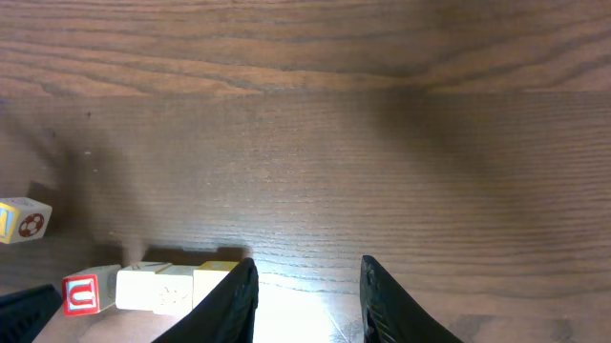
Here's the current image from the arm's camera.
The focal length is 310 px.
* **the block located at (24, 212) left/right from fingers:** left by 23.0 centimetres
* **fingertips to the block located at (24, 212) along approach axis:** 14.1 centimetres
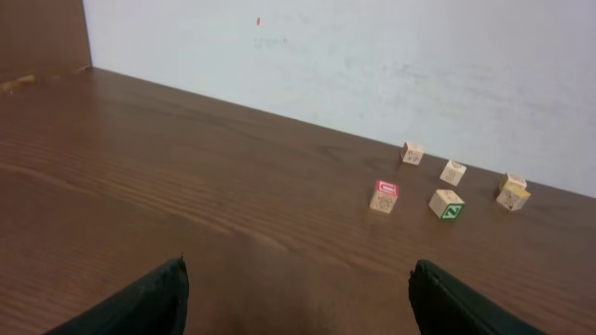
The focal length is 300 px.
* **the cube located at (445, 204) left/right from fingers:** right by 20.2 centimetres
* **fingertips to the cube located at (445, 204) along approach axis:** 28.4 centimetres
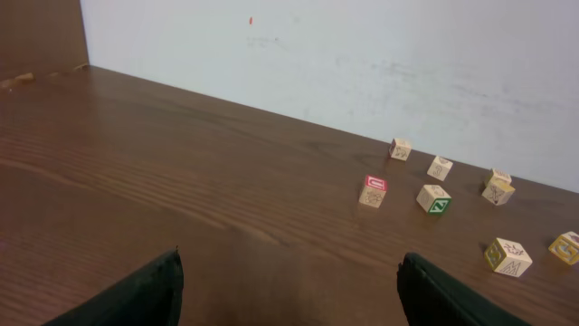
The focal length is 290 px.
* **the cube located at (509, 261) left/right from fingers:** right by 25.5 centimetres
* **fingertips to the cube located at (509, 261) along approach axis:** 18.5 centimetres
